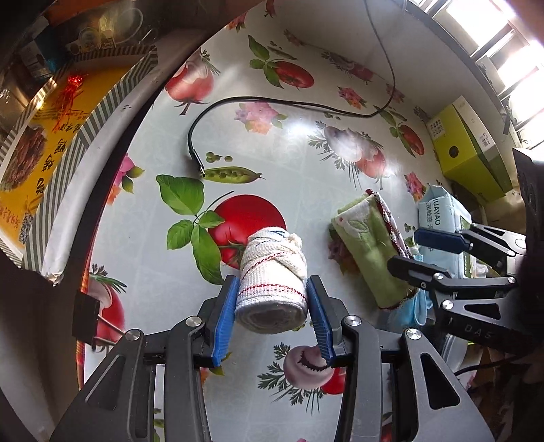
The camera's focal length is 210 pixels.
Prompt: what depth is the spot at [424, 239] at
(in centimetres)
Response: 16.3

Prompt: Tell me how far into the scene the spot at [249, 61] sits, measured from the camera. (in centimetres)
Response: 22.6

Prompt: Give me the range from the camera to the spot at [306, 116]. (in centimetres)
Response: 23.4

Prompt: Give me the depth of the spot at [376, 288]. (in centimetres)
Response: 17.8

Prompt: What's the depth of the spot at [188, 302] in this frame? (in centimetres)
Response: 15.4

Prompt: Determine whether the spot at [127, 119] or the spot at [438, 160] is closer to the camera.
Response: spot at [127, 119]

